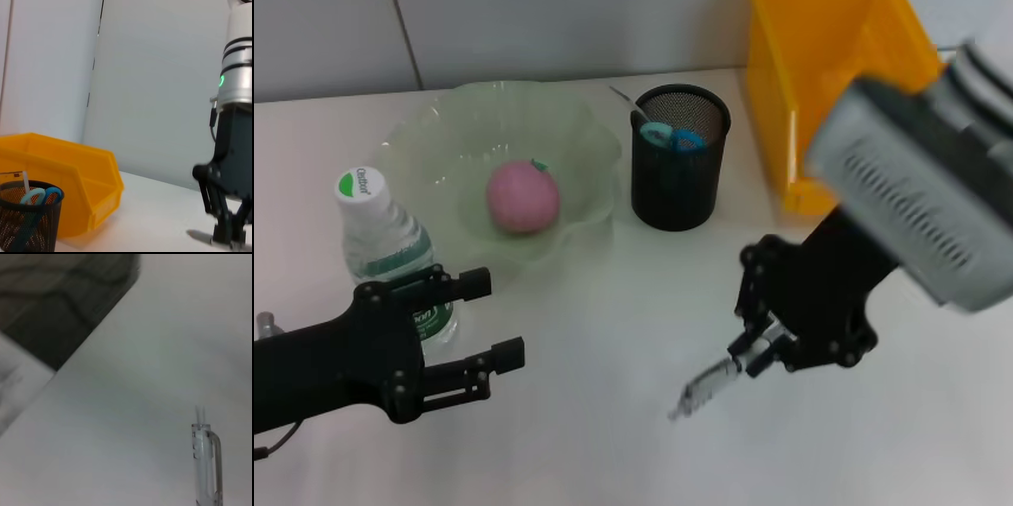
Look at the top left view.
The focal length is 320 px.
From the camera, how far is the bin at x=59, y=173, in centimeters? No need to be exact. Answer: The depth is 47 cm.
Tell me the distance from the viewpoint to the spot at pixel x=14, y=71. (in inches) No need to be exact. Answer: Maybe 23 in.
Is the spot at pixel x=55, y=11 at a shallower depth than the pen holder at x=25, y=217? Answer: No.
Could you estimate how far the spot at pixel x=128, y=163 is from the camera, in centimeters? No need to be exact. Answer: Somewhere near 93 cm.
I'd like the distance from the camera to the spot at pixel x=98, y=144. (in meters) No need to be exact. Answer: Roughly 0.96 m from the viewpoint.
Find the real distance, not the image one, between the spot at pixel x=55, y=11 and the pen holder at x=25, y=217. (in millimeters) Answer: Somewhere around 488 mm.
